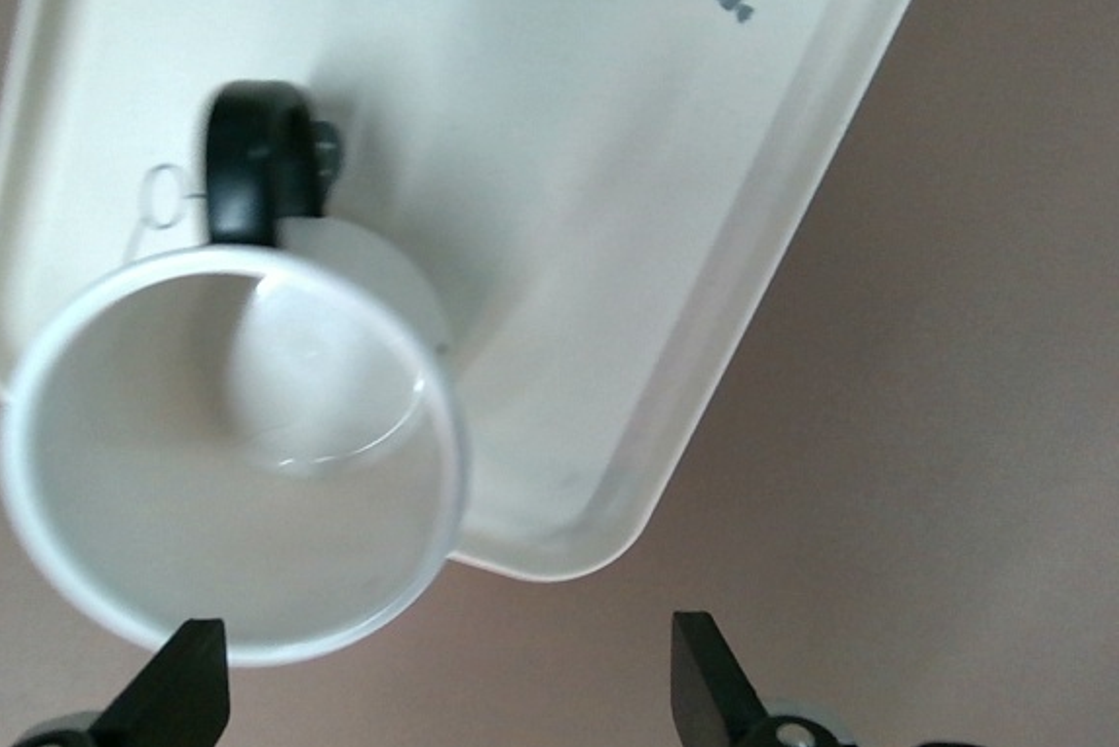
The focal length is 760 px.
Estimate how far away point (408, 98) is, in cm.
21.8
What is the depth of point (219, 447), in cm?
21.2
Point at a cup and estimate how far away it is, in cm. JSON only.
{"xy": [232, 457], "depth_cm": 21.3}
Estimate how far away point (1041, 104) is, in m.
0.23
